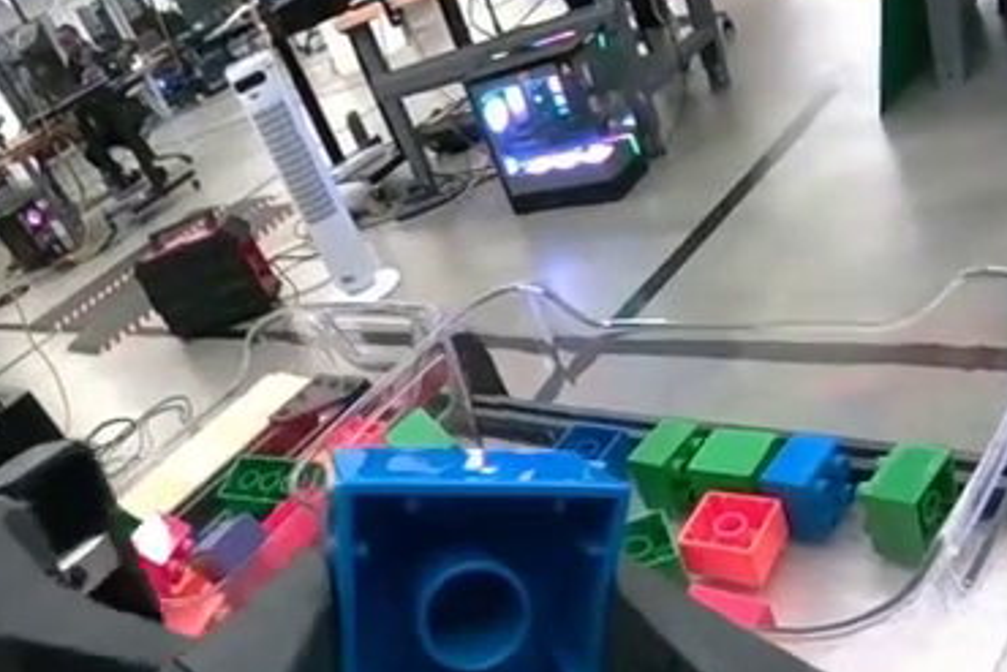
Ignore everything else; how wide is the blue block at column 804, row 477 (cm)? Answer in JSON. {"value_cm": 3.0}
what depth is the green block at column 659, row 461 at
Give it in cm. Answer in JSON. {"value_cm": 40.5}
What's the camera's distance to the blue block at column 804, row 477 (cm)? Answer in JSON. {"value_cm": 35.5}
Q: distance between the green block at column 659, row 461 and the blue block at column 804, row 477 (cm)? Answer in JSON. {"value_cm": 6.6}
